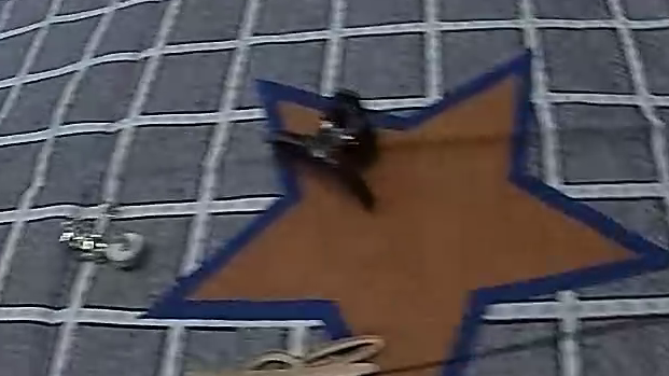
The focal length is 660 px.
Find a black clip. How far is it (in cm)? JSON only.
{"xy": [344, 143], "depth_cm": 21.3}
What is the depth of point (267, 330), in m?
0.20
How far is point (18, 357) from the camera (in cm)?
21.8
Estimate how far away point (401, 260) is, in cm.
20.1
